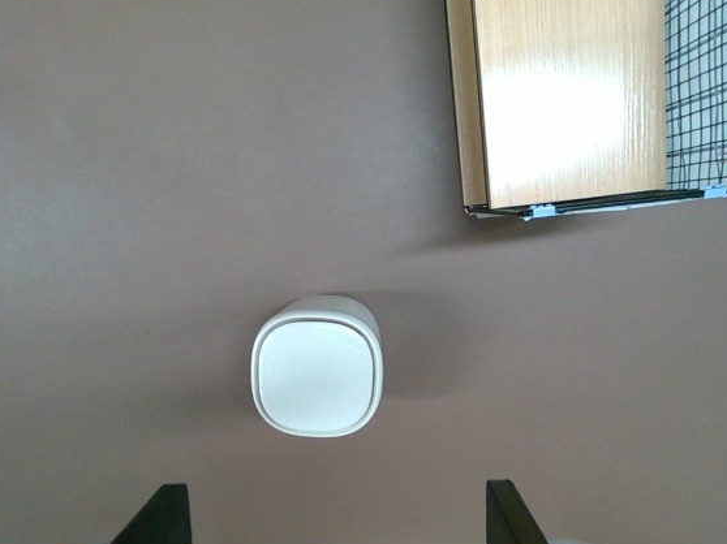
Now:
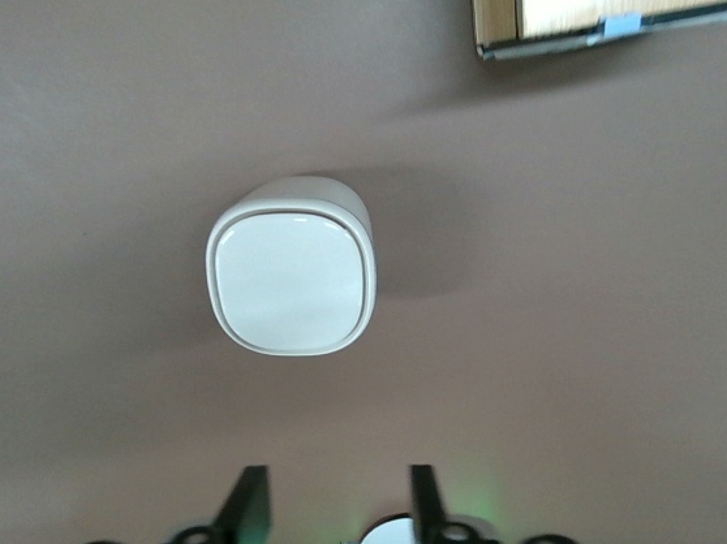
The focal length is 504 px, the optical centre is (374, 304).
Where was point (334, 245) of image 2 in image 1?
[352, 347]
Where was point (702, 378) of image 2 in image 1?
[669, 482]
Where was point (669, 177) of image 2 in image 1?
[619, 307]
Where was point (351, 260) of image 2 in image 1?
[364, 362]
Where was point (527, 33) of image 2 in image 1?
[494, 206]
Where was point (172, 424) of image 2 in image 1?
[192, 507]
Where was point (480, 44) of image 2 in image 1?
[466, 206]
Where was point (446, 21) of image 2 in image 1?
[442, 189]
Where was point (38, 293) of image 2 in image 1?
[99, 379]
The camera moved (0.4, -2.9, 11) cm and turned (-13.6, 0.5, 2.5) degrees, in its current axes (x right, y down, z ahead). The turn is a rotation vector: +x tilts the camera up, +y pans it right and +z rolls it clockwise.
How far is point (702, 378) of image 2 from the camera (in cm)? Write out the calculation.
Match in image 1: (669, 482)
Lens distortion: small
With the camera's turn undone = (669, 482) rotated by (13.6, -0.5, -2.5) degrees = (653, 343)
Parallax in x = 653 - 702 = -49 px
Pixels from centre = 653 - 374 = 279 px
Depth = (focal length * move right - pixels from centre * move ahead) / parallax = (504 * 0.4 - 279 * 11) / (-49) = (201.6 - 3069) / (-49) = -2867.4 / (-49) = 58.5 cm
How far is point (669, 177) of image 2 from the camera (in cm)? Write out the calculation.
Match in image 1: (619, 307)
Lens distortion: small
With the camera's turn undone = (619, 307) rotated by (13.6, -0.5, -2.5) degrees = (618, 174)
Parallax in x = 618 - 669 = -51 px
Pixels from centre = 618 - 374 = 244 px
Depth = (focal length * move right - pixels from centre * move ahead) / parallax = (504 * 0.4 - 244 * 11) / (-51) = (201.6 - 2684) / (-51) = -2482.4 / (-51) = 48.7 cm
